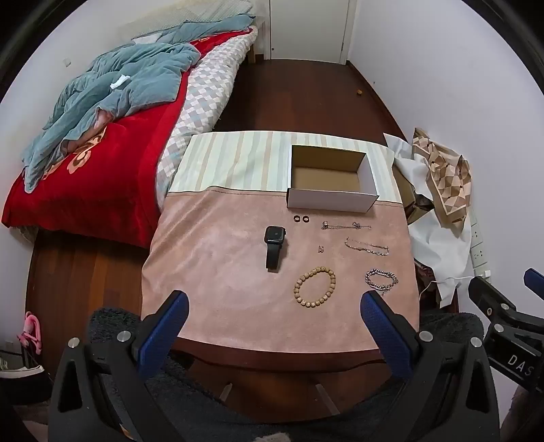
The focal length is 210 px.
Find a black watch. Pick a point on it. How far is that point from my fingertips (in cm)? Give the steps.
Where the fingertips would meet: at (273, 284), depth ≈ 13.1 cm
Black watch: at (274, 245), depth ≈ 35.4 cm
Forward = object depth - fingertip depth = 35.4 - 13.1 = 22.3 cm
Right of the fingertips ≈ 0.2 cm
Down from the fingertips ≈ -1.0 cm
Total distance = √(forward² + right² + down²) = √(22.3² + 0.2² + (-1.0)²) = 22.3 cm
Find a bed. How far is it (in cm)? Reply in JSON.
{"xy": [102, 153], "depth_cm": 45.1}
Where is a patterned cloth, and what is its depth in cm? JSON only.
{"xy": [442, 177], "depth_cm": 68.8}
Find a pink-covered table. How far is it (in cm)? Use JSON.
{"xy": [221, 289], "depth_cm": 36.4}
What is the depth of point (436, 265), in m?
0.622
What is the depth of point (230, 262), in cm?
38.6
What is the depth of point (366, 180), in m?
0.416
